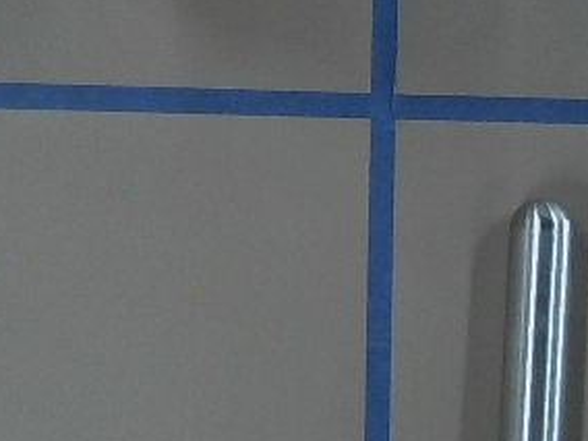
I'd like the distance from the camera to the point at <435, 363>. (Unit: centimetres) 37.4 cm.
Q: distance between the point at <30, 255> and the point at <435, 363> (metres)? 0.161 m.
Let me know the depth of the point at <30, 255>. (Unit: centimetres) 37.6 cm.
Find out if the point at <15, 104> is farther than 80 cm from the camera No.
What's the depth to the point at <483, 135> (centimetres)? 37.4 cm.
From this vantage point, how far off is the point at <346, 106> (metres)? 0.375 m.
